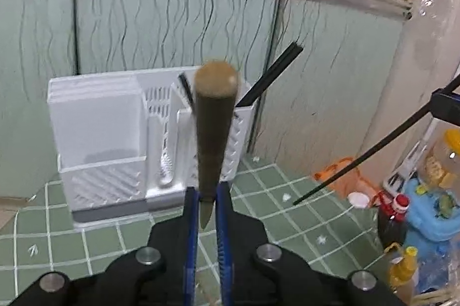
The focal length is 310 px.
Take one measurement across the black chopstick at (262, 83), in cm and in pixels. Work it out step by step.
Real size ≈ 10.3 cm
Edges: (241, 107), (299, 44)
Apparent size = √((299 - 241)² + (107 - 44)²) = 86 px
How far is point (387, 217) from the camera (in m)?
0.665
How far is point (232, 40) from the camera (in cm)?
68.5
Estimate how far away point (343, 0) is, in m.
0.662
